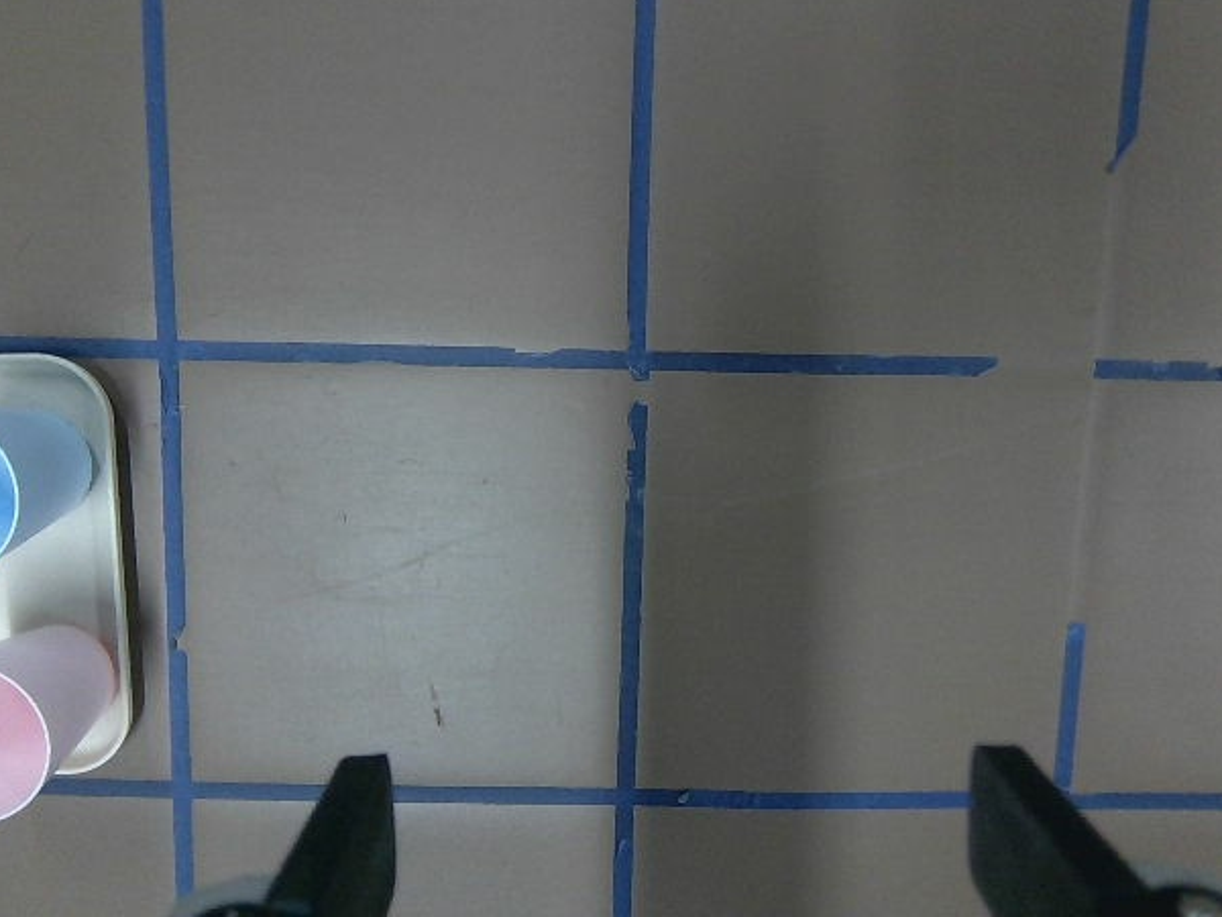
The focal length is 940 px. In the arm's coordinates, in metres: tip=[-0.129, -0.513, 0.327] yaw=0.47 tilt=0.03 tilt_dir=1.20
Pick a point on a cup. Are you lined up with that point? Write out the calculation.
Cup: at (29, 693)
Going straight down, the gripper lands at: (616, 482)
Gap right in the picture: about -0.264 m
Gap up in the picture: about -0.078 m
Picture right, in the arm's axes = (cos(yaw), sin(yaw)) = (cos(0.47), sin(0.47)) = (0.892, 0.453)
Picture up, in the arm's axes = (-sin(yaw), cos(yaw)) = (-0.453, 0.892)
Move = gap right * picture right + gap up * picture up = -0.264 * (0.892, 0.453) + (-0.078) * (-0.453, 0.892) = (-0.200, -0.189) m
Goal = tip + move = (-0.129, -0.513) + (-0.200, -0.189) = (-0.329, -0.702) m
Distance to move = sqrt((-0.200)^2 + (-0.189)^2) = 0.275 m
Lined up (within 0.02 m)? 0.275 >= 0.02, so no
